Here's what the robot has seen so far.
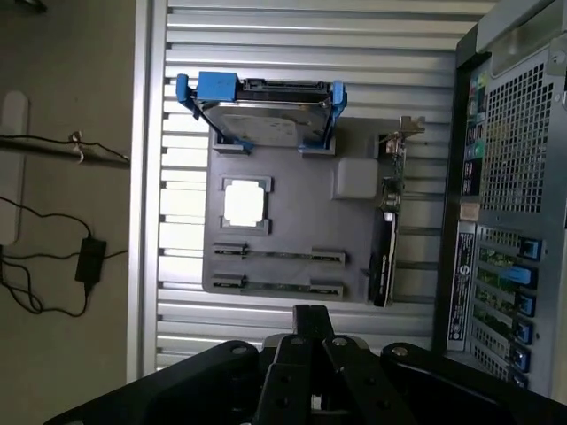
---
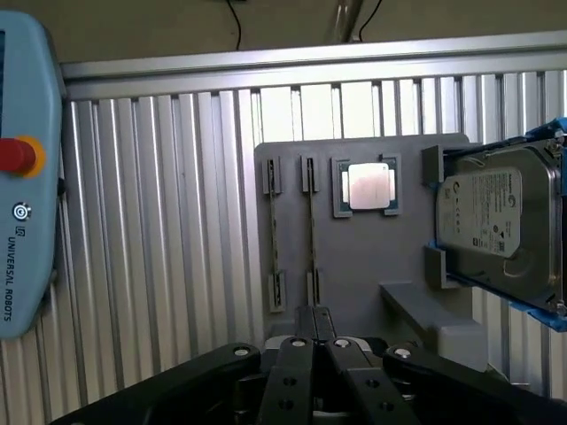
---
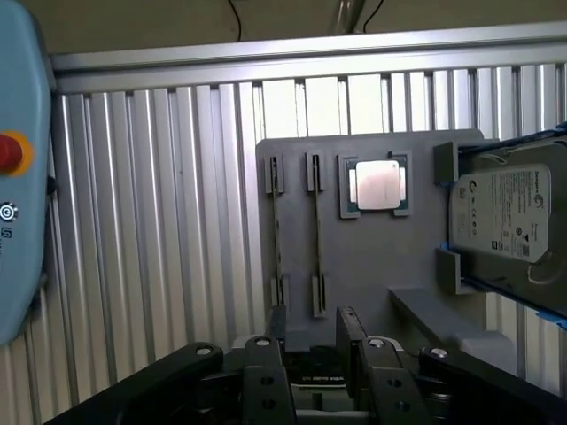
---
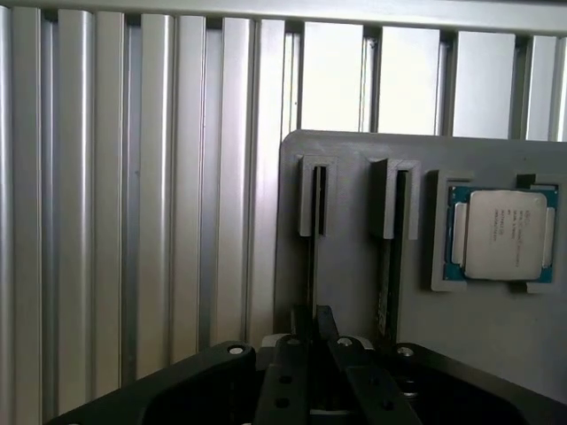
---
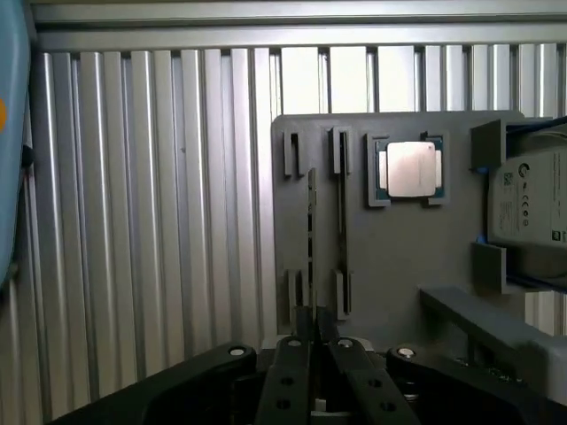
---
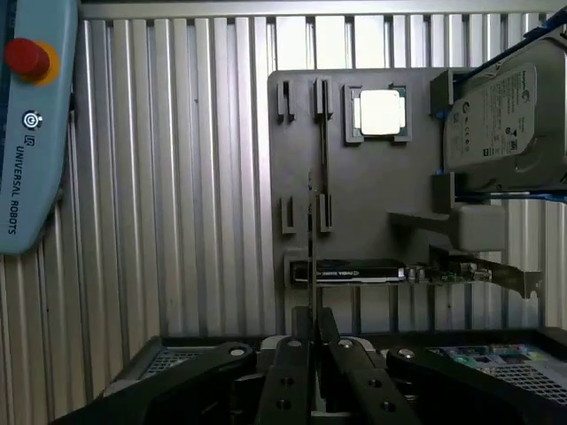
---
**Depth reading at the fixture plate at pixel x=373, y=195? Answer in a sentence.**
I'd say 13.7 inches.

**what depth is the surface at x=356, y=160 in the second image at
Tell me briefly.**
13.2 inches from the camera.

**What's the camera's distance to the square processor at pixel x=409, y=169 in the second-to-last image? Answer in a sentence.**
It's roughly 10.5 inches from the lens.

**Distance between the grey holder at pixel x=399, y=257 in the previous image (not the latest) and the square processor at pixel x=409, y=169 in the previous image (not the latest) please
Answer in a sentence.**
I get 2.8 inches.

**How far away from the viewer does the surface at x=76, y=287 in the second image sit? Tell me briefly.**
Roughly 14.0 inches from the viewpoint.

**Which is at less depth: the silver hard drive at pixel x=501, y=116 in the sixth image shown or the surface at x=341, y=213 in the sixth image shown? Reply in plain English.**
The silver hard drive at pixel x=501, y=116 in the sixth image shown.

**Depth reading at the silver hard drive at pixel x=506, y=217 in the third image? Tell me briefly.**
9.2 inches.

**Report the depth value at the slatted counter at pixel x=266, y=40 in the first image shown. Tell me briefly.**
About 15.6 inches.

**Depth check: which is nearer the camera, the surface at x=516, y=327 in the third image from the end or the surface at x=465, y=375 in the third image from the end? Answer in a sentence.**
The surface at x=465, y=375 in the third image from the end is nearer.

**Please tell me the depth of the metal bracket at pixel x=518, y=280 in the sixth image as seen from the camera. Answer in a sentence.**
I'd estimate 9.5 inches.

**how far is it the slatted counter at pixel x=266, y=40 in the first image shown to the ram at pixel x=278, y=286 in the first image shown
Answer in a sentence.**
My estimate is 11.1 inches.

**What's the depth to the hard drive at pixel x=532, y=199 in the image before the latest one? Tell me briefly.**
Looks like 9.1 inches.

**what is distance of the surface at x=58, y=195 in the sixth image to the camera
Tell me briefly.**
Depth: 12.8 inches.

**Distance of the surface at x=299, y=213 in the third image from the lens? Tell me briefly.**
Maybe 12.7 inches.

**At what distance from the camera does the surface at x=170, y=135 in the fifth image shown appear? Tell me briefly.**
11.1 inches.

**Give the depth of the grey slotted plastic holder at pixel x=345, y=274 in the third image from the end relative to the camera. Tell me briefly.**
Around 6.9 inches.

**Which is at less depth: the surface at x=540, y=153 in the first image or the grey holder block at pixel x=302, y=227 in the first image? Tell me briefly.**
The surface at x=540, y=153 in the first image, it seems.

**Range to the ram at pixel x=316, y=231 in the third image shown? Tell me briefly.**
Roughly 12.5 inches.

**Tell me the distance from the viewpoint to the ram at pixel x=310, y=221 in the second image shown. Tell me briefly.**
13.4 inches from the camera.

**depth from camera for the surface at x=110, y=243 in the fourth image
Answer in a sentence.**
It's about 6.9 inches away.

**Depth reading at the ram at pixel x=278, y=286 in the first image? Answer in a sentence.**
It's about 15.7 inches away.

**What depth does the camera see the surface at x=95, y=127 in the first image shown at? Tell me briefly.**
Roughly 49.9 inches.

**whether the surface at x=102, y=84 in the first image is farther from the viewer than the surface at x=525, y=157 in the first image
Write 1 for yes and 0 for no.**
1

